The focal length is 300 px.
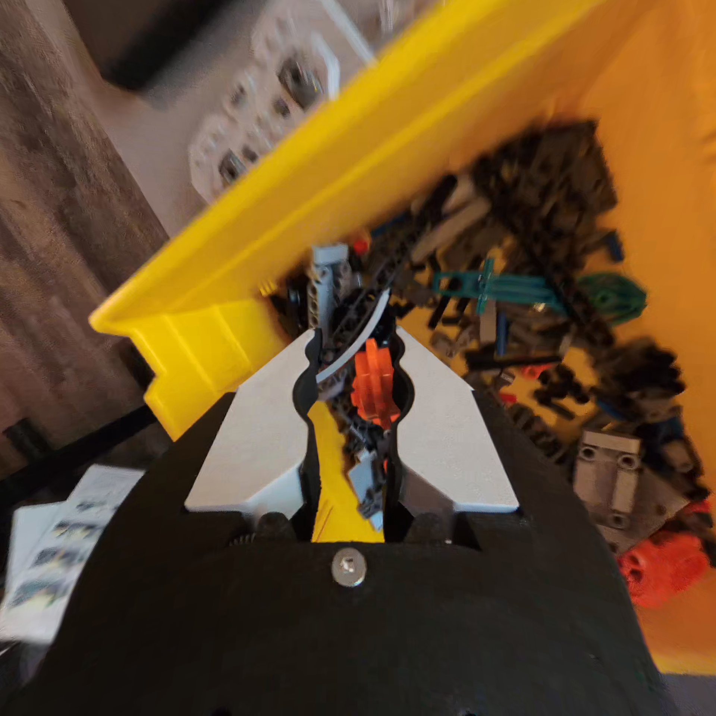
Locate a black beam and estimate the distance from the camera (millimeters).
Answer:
[360,305], 158 millimeters

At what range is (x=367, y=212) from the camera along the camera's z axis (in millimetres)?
135

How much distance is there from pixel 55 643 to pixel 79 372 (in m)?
1.81

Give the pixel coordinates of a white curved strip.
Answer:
(348, 356)

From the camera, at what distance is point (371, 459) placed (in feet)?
0.65

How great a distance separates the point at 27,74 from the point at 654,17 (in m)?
1.66

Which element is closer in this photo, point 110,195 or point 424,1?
point 424,1

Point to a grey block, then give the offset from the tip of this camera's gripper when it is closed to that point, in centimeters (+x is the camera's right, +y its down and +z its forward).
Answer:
(608, 476), offset (13.5, 7.8, 0.8)

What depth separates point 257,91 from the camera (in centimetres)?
13.2

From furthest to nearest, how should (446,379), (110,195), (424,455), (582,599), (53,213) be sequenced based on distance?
(53,213)
(110,195)
(446,379)
(424,455)
(582,599)

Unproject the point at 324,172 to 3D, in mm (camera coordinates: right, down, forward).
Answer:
(-10, -53, 87)

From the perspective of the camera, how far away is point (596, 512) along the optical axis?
165 millimetres

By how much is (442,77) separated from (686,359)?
0.508 feet

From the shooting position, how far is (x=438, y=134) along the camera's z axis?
0.317 feet

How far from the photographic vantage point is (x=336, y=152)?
0.08 meters

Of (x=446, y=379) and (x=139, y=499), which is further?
(x=446, y=379)

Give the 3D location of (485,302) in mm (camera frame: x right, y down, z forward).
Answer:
(64, -28, 151)

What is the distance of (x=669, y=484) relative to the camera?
0.15 m

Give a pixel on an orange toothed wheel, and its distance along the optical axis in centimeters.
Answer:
(372, 383), 12.5 centimeters

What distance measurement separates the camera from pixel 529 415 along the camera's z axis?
0.17 metres

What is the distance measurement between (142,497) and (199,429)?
20 millimetres
